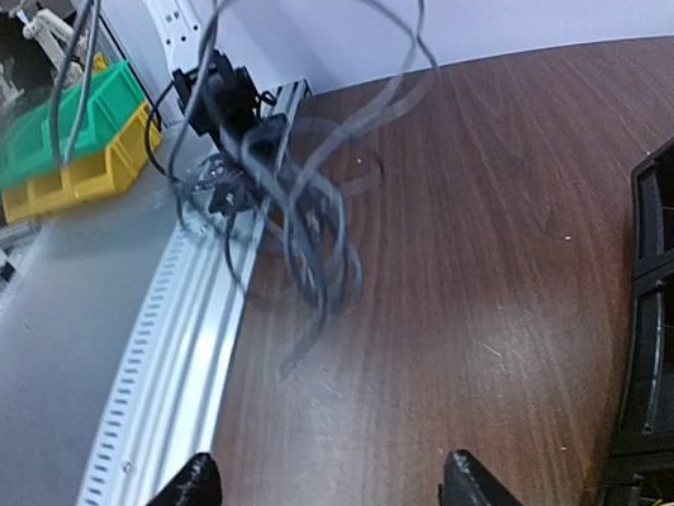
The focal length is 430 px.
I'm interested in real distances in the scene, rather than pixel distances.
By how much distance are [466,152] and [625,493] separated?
13.95 inches

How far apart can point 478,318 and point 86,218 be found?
0.606 m

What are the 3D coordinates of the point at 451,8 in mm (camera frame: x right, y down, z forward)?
(174, -365, 558)

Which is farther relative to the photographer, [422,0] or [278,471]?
[422,0]

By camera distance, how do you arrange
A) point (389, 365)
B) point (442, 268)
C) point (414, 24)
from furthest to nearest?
point (414, 24), point (442, 268), point (389, 365)

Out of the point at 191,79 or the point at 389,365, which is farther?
the point at 191,79

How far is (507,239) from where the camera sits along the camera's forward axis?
34.1 centimetres

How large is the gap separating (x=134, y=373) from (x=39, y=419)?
141mm

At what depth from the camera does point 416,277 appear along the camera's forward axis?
1.139 ft

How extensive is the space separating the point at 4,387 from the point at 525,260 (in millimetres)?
598

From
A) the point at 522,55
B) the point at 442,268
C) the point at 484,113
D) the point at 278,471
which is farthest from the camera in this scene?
the point at 522,55

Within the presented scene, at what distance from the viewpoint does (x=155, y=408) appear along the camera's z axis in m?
0.332

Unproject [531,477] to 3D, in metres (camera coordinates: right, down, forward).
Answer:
(0.117, 0.134, 0.216)

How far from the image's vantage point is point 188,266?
44.4 centimetres

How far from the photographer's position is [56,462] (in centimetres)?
31.7

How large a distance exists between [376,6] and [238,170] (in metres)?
0.325

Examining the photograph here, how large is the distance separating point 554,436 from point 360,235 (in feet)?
0.800

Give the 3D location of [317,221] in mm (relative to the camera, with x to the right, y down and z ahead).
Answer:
(-20, -32, 429)

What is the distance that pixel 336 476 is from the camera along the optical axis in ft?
0.841

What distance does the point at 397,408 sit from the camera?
0.277 meters

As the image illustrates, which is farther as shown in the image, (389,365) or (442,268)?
(442,268)

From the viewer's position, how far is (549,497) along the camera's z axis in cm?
20.4

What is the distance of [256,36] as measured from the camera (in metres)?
0.615
